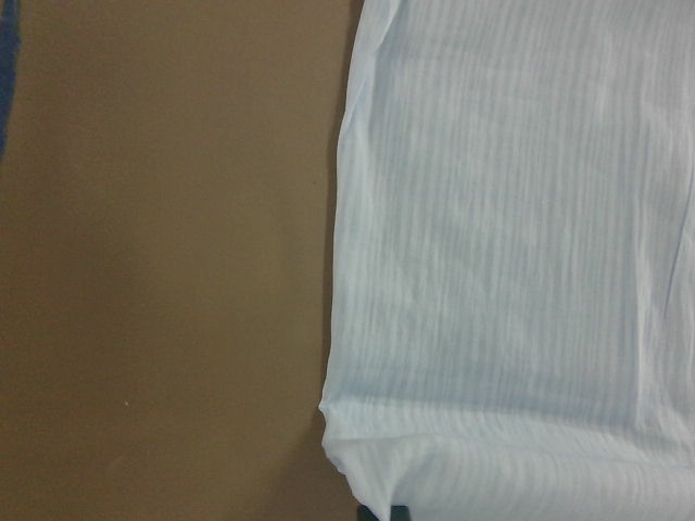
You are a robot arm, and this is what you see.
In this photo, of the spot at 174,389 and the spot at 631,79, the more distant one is the spot at 631,79.
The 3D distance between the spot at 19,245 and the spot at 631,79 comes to 11.4 inches.
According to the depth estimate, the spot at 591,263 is 9.4 inches from the camera.
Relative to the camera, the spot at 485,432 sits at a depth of 8.9 inches.
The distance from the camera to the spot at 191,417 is 8.3 inches.
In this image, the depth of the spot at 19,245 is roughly 8.2 inches.
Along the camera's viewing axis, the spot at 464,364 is 8.9 inches out.
